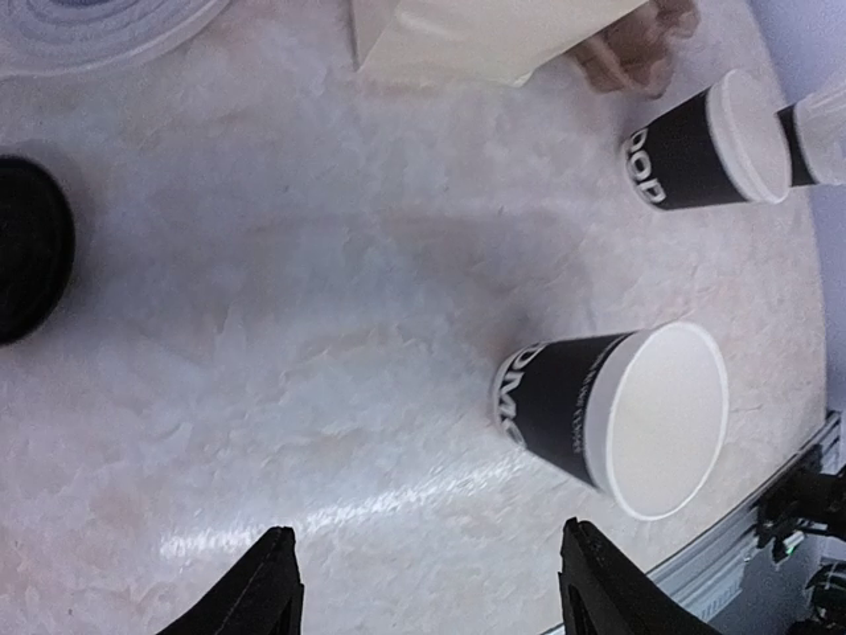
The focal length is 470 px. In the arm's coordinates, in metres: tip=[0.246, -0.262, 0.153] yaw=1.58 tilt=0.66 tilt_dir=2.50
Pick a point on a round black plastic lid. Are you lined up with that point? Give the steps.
Round black plastic lid: pixel (36, 221)
Spot straight below the gripper: (307, 436)
Offset right in the image ≈ -0.141 m
Offset up in the image ≈ 0.106 m
Image right, in the arm's axes = (cos(yaw), sin(yaw)) = (cos(1.58), sin(1.58)) = (-0.009, 1.000)
Image up, in the arm's axes = (-sin(yaw), cos(yaw)) = (-1.000, -0.009)
Move = offset right × image right + offset up × image up = -0.141 × (-0.009, 1.000) + 0.106 × (-1.000, -0.009) = (-0.105, -0.142) m
Target = tip + move = (0.246, -0.262) + (-0.105, -0.142) = (0.141, -0.404) m
Length of the move = √((-0.105)² + (-0.142)²) = 0.177 m
Lined up (within 0.02 m)? 0.177 ≥ 0.02, so no
